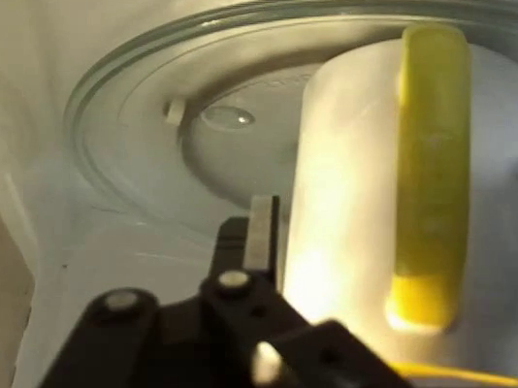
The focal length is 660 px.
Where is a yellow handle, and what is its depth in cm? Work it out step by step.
Location: (434, 78)
Edge pixels: (397, 175), (469, 178)
Span in the image = √((469 − 397)² + (178 − 175)²) = 72 px
Real span ≈ 1.7 cm
Distance = focal length × real span / span in the image = 660 × 1.7 / 72 = 15.6 cm
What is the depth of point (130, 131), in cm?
27.4
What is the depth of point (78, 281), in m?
0.381
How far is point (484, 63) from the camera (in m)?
0.198
